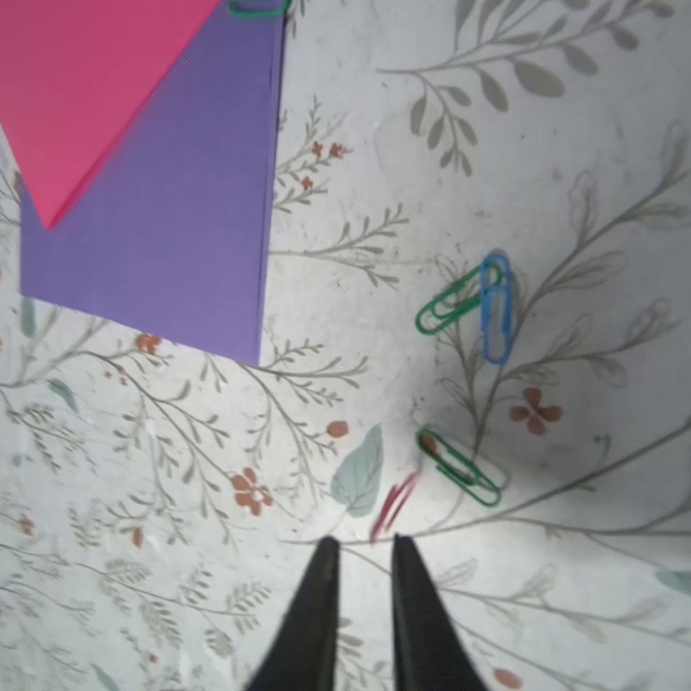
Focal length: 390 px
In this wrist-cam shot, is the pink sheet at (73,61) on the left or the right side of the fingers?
Left

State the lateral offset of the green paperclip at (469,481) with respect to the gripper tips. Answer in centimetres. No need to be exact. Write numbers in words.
Three centimetres right

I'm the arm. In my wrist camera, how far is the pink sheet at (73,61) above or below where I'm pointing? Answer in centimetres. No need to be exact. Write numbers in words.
Eleven centimetres up

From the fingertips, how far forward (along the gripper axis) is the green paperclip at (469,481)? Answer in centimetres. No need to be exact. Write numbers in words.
Two centimetres

